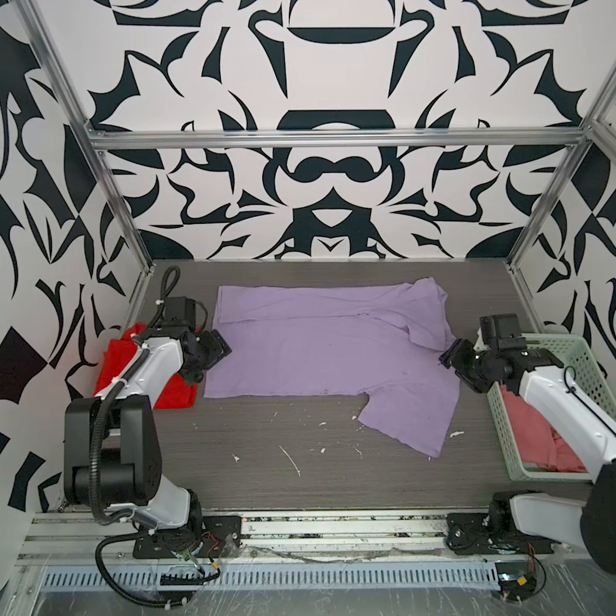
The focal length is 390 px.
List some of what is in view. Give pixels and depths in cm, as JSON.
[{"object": "white slotted cable duct", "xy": [432, 572], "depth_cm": 71.7}]
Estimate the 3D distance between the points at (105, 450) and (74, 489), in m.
0.048
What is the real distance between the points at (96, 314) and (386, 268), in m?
0.856
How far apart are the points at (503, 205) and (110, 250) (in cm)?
112.9
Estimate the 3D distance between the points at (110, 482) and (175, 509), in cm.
21.5
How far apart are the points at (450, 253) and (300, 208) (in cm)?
51.9
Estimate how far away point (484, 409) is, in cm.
92.3
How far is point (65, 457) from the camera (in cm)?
45.0
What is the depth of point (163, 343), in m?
0.622
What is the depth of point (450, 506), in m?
0.788
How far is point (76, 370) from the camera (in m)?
0.930
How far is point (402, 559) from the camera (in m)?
0.730
